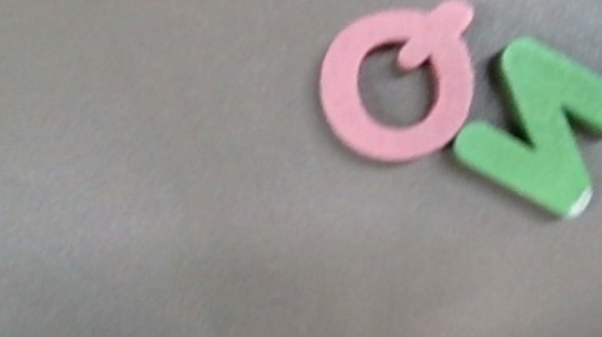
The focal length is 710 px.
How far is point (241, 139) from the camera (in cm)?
16.0
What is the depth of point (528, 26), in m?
0.16
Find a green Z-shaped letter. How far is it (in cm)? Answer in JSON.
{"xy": [550, 91], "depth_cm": 15.0}
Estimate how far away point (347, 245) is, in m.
0.16
